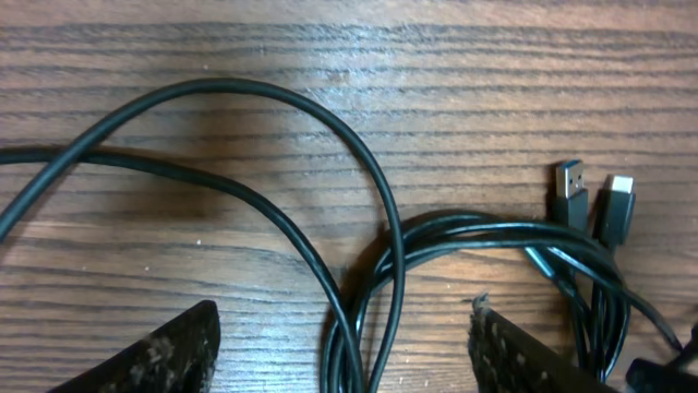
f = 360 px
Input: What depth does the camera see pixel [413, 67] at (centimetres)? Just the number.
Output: 12.6
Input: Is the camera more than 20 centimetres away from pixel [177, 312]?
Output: No
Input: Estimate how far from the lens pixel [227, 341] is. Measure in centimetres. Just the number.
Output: 13.3
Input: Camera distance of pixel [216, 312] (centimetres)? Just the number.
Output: 9.6
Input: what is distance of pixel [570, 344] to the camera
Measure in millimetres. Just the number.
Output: 173
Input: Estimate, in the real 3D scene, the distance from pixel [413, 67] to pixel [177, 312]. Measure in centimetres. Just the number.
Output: 12.2
